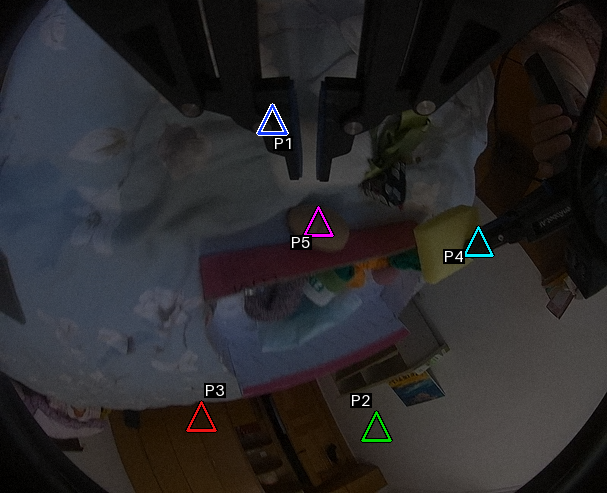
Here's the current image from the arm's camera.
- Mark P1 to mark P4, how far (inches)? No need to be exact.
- approximately 8 in
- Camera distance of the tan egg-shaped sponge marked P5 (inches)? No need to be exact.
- approximately 8 in
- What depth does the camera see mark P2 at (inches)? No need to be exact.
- approximately 75 in
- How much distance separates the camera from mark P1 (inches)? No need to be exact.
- approximately 3 in
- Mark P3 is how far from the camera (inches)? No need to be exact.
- approximately 72 in
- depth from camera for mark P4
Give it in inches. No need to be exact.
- approximately 7 in
